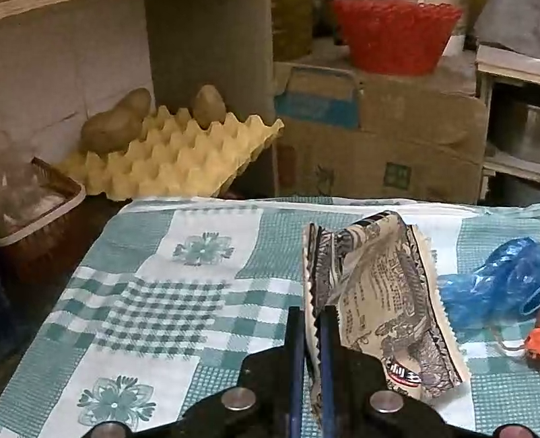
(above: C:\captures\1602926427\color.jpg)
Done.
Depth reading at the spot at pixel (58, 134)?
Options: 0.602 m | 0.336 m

0.602 m

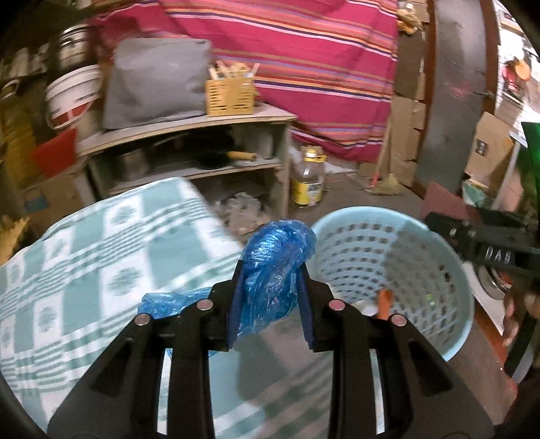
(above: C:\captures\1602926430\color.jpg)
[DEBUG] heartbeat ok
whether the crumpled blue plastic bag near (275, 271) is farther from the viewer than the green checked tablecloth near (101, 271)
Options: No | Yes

No

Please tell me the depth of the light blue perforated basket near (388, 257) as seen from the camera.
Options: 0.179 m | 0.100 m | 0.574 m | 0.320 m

0.320 m

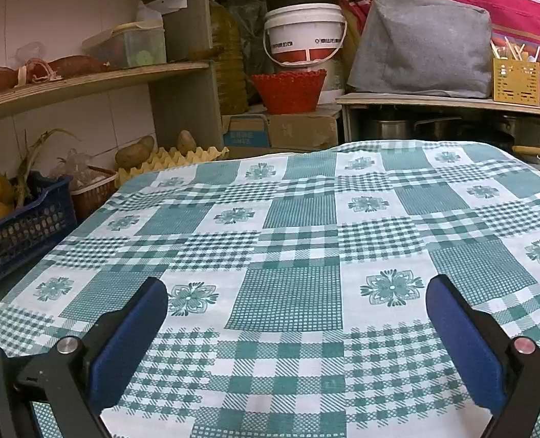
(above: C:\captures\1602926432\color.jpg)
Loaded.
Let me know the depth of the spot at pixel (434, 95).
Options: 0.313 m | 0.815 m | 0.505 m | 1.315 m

0.815 m

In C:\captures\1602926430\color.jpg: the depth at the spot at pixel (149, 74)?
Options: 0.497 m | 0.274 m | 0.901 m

0.497 m

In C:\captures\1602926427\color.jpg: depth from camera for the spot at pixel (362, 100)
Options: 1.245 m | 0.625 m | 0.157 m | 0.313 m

0.625 m

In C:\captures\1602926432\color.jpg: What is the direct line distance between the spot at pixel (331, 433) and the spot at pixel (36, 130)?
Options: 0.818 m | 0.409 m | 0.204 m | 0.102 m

0.818 m

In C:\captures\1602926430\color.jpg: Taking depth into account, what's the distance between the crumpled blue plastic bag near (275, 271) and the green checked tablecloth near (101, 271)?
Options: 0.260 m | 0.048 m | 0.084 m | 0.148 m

0.260 m

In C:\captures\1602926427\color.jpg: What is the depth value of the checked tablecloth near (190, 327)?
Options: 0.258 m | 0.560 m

0.258 m

